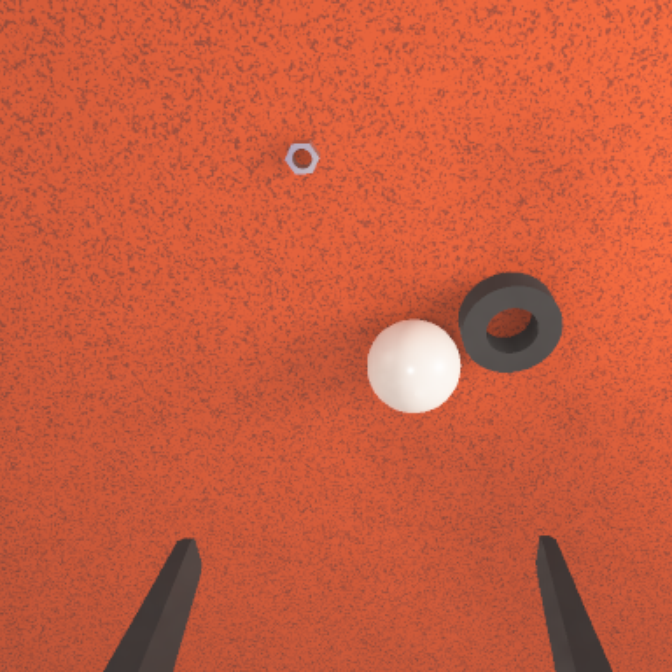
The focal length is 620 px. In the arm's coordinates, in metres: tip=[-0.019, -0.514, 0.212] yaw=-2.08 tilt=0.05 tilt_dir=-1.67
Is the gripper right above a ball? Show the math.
Ball: pixel (413, 366)
Where the gripper would land: (367, 185)
Error right in the image ~ 0.022 m
Error up in the image ~ -0.089 m
Image right, in the arm's axes = (cos(yaw), sin(yaw)) = (cos(-2.08), sin(-2.08)) = (-0.487, -0.873)
Image up, in the arm's axes = (-sin(yaw), cos(yaw)) = (0.873, -0.487)
Move = error right * image right + error up * image up = 0.022 * (-0.487, -0.873) + (-0.089) * (0.873, -0.487) = (-0.088, 0.024) m
Target = tip + move = (-0.019, -0.514) + (-0.088, 0.024) = (-0.107, -0.490) m
Distance to move = sqrt((-0.088)**2 + 0.024**2) = 0.091 m
Lined up (within 0.02 m)? 0.091 >= 0.02, so no
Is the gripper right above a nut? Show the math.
Nut: pixel (294, 163)
Where the gripper would land: (367, 185)
Error right in the image ~ -0.038 m
Error up in the image ~ 0.014 m
Image right, in the arm's axes = (cos(yaw), sin(yaw)) = (cos(-2.08), sin(-2.08)) = (-0.487, -0.873)
Image up, in the arm's axes = (-sin(yaw), cos(yaw)) = (0.873, -0.487)
Move = error right * image right + error up * image up = -0.038 * (-0.487, -0.873) + 0.014 * (0.873, -0.487) = (0.031, 0.026) m
Target = tip + move = (-0.019, -0.514) + (0.031, 0.026) = (0.012, -0.488) m
Distance to move = sqrt(0.031**2 + 0.026**2) = 0.040 m
Lined up (within 0.02 m)? 0.040 >= 0.02, so no
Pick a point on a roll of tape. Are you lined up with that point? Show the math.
Roll of tape: pixel (520, 343)
Where the gripper would land: (367, 185)
Error right in the image ~ 0.092 m
Error up in the image ~ -0.102 m
Image right, in the arm's axes = (cos(yaw), sin(yaw)) = (cos(-2.08), sin(-2.08)) = (-0.487, -0.873)
Image up, in the arm's axes = (-sin(yaw), cos(yaw)) = (0.873, -0.487)
Move = error right * image right + error up * image up = 0.092 * (-0.487, -0.873) + (-0.102) * (0.873, -0.487) = (-0.134, -0.031) m
Target = tip + move = (-0.019, -0.514) + (-0.134, -0.031) = (-0.153, -0.545) m
Distance to move = sqrt((-0.134)**2 + (-0.031)**2) = 0.138 m
Lined up (within 0.02 m)? 0.138 >= 0.02, so no
